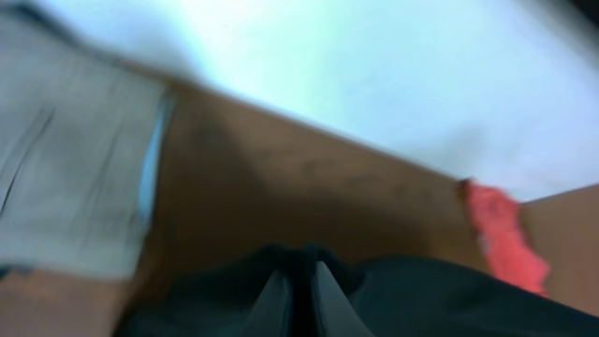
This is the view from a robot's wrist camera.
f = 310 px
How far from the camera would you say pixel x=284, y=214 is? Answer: ~54.6 cm
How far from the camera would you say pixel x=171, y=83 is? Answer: ~53.1 cm
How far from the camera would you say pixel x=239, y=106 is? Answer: ~58.9 cm
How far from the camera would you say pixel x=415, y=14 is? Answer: ~39.5 cm
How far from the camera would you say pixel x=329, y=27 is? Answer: ~41.5 cm
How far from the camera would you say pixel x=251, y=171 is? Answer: ~54.5 cm
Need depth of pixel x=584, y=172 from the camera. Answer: ~75.3 cm
